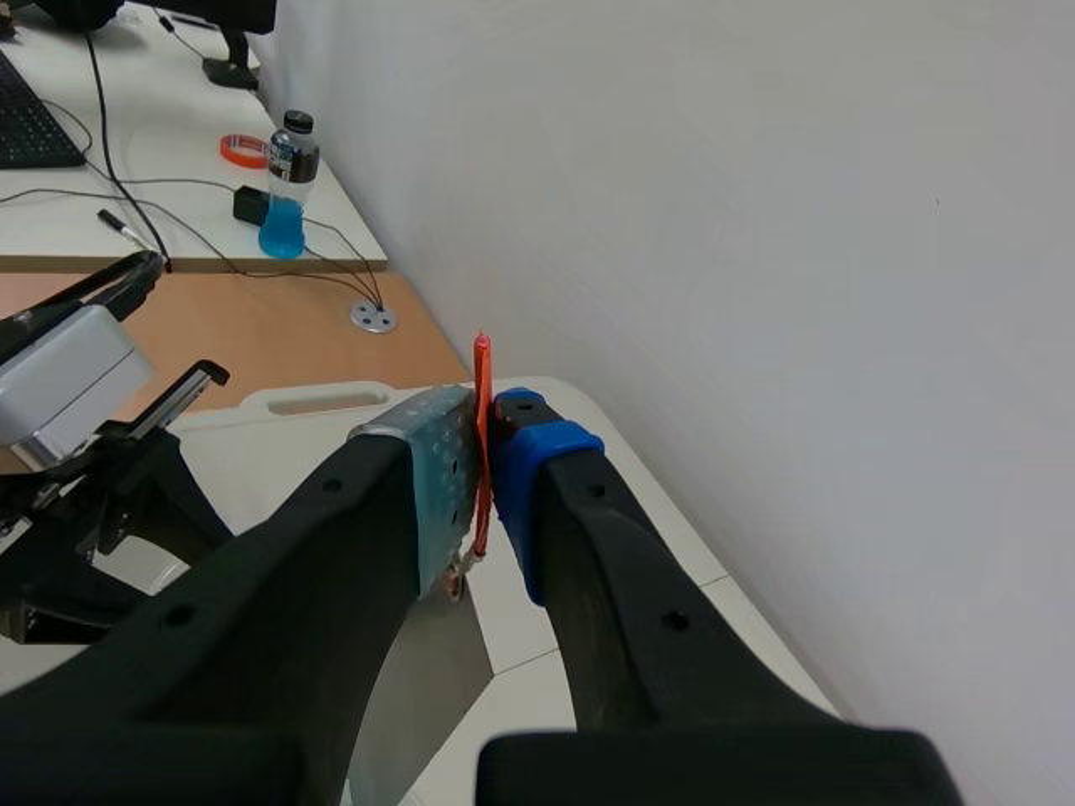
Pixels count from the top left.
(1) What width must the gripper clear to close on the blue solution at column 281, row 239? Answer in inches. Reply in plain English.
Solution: Maybe 2.4 inches.
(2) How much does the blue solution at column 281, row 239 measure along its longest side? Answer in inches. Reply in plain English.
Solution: 3.8 inches end to end.
